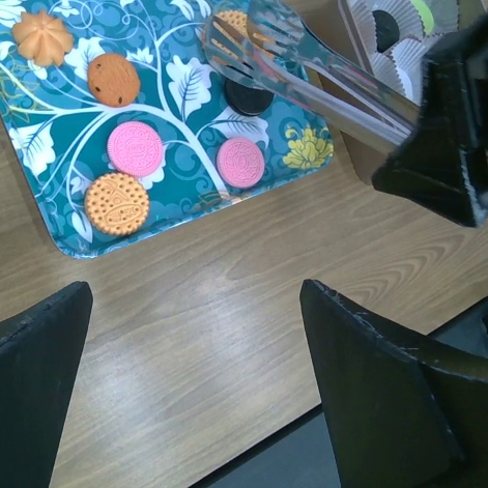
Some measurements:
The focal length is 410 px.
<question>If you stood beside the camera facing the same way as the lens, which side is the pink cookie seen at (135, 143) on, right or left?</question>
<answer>Left.</answer>
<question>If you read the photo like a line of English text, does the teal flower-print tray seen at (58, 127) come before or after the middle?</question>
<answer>Before.</answer>
